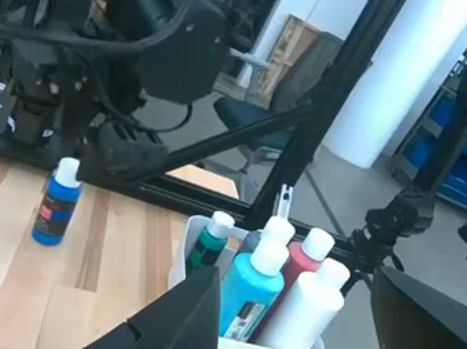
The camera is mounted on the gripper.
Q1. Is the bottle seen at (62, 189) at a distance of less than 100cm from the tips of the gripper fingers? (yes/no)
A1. Yes

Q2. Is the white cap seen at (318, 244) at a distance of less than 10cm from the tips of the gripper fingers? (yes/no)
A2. No

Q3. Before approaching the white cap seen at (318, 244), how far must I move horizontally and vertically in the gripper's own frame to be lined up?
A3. Right by 4.3cm / down by 13.1cm

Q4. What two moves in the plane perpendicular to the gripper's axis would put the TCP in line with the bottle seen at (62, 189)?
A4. Left by 22.2cm / down by 8.4cm

